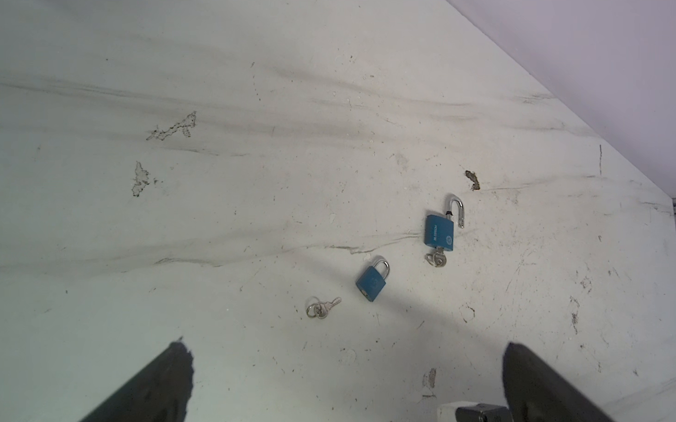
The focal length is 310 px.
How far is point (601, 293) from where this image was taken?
1.661ft

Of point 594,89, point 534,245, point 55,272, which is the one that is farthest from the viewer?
point 594,89

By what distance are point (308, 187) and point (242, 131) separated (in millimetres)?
85

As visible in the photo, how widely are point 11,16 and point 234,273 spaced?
27.1cm

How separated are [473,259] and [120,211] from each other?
1.275 ft

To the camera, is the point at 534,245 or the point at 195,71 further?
the point at 534,245

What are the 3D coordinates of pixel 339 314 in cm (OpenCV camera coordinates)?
(0.3, 9.5, 32.2)

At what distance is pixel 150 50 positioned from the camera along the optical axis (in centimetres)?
29.6

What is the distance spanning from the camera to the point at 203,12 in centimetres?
32.4

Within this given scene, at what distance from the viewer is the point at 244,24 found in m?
0.340

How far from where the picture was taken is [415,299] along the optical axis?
14.18 inches

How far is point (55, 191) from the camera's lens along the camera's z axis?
0.820 ft

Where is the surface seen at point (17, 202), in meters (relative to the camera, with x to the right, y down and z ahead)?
(-0.235, -0.007, 0.240)

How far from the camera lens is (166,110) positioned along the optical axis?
0.959 feet

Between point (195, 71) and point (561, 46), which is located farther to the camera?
point (561, 46)

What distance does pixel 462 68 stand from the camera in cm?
48.0

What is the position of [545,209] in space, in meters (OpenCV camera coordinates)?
(0.337, -0.003, 0.492)

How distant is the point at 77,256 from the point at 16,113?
116mm

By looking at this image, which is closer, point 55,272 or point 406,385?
point 55,272

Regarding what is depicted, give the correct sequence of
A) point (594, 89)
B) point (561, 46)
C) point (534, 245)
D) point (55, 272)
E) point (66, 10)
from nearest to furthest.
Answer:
point (55, 272) → point (66, 10) → point (534, 245) → point (561, 46) → point (594, 89)

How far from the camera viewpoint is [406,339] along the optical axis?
34.6 cm

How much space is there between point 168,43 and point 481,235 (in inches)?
16.75

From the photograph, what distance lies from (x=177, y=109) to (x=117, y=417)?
0.918ft
